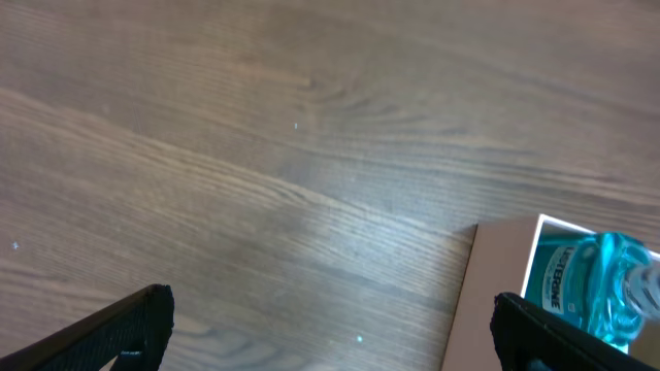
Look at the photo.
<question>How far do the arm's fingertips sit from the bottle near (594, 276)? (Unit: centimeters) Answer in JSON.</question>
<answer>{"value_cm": 22.4}</answer>
